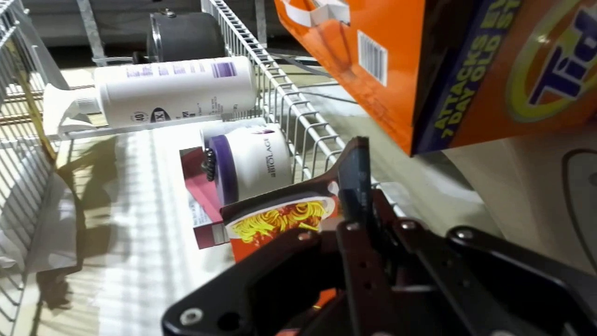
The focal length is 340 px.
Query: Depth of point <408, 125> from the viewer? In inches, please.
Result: It's 9.4 inches away.
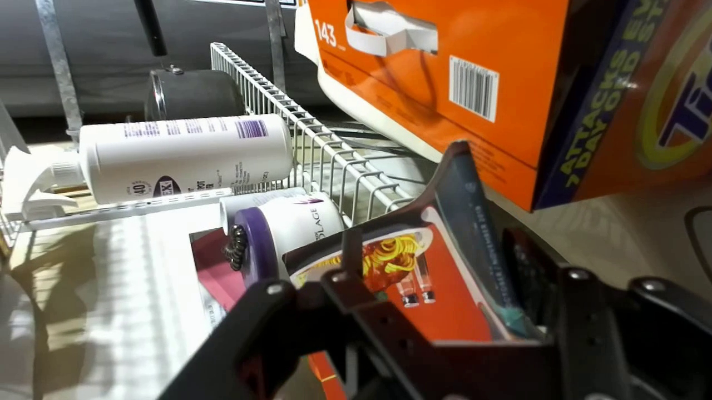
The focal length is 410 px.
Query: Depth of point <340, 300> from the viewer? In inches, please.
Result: It's 4.4 inches away.
